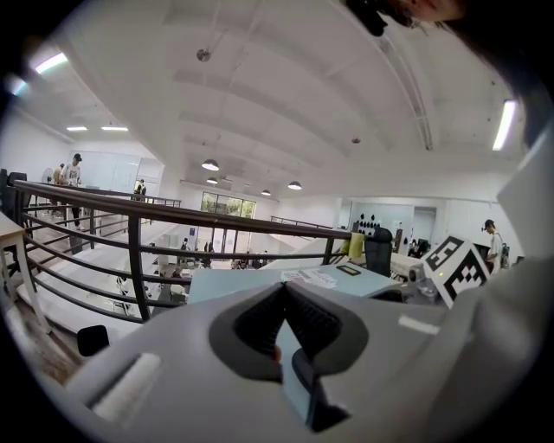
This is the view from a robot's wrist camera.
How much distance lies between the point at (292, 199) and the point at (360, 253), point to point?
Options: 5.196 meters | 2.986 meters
5.196 meters
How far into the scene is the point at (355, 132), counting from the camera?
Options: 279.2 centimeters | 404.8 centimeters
279.2 centimeters
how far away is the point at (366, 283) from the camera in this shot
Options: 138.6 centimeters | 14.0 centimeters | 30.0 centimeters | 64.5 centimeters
64.5 centimeters
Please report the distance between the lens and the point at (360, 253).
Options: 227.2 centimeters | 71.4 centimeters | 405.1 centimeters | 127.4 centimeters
127.4 centimeters
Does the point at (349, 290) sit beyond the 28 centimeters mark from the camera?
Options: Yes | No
Yes
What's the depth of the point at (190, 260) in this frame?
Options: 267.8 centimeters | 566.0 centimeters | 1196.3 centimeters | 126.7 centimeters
566.0 centimeters
